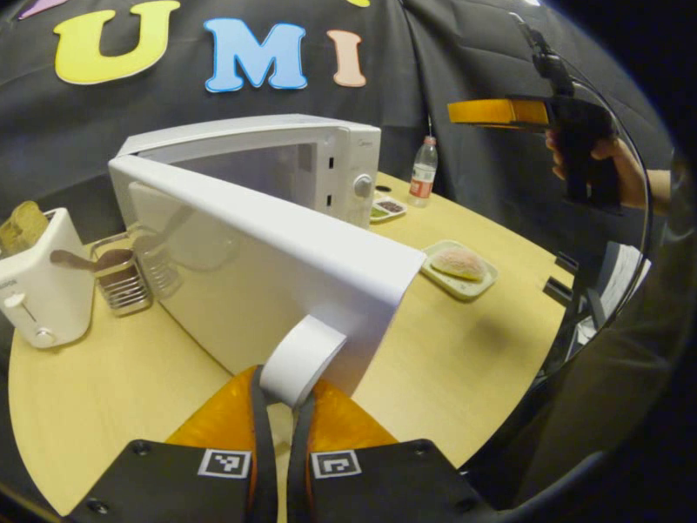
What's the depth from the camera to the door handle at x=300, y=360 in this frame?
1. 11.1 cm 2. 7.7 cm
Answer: 1.
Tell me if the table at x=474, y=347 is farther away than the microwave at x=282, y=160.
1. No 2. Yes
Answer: 1.
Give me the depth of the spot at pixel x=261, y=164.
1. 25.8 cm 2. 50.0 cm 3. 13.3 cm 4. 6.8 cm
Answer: 2.
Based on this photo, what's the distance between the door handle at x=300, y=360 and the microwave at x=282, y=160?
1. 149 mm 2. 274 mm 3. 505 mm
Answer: 3.
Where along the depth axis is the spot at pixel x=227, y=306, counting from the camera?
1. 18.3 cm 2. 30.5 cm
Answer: 1.
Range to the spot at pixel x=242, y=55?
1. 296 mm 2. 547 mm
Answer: 2.
